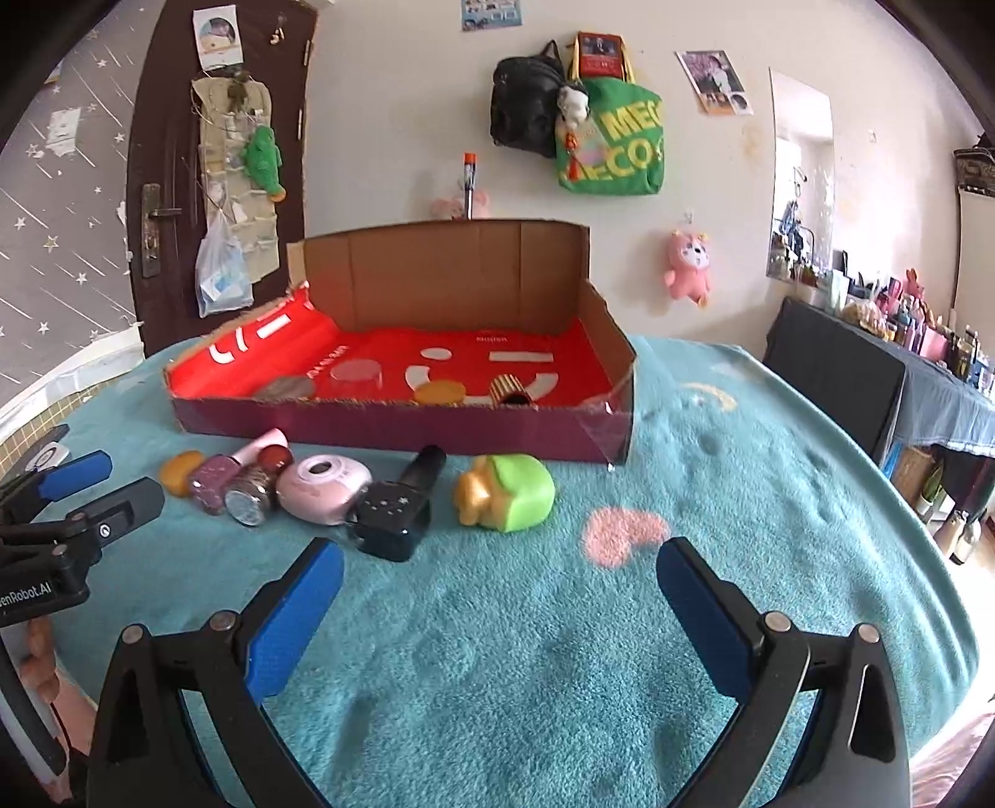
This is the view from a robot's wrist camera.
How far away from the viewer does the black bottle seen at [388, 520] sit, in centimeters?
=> 16.3 centimeters.
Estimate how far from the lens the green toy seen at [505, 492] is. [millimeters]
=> 170 millimeters.
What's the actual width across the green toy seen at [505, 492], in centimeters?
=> 4.8 centimeters.
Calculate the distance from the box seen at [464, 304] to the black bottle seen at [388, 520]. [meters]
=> 0.334 meters.
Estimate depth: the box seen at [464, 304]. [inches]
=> 17.2 inches.
